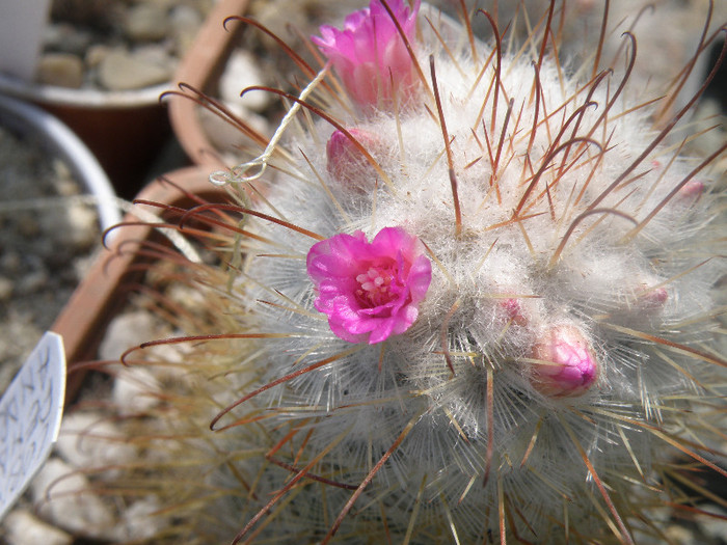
Question: Compute the norm of the vector from the white pebble @ 92,441 to the point at 351,273. No need to be exact.
Answer: ~8 centimetres

Question: Which is closer: the white pebble @ 92,441, the pink flower @ 370,282?
Answer: the pink flower

Question: please estimate depth for the terracotta pot @ 119,271
No need to be exact.
Answer: ~17 centimetres

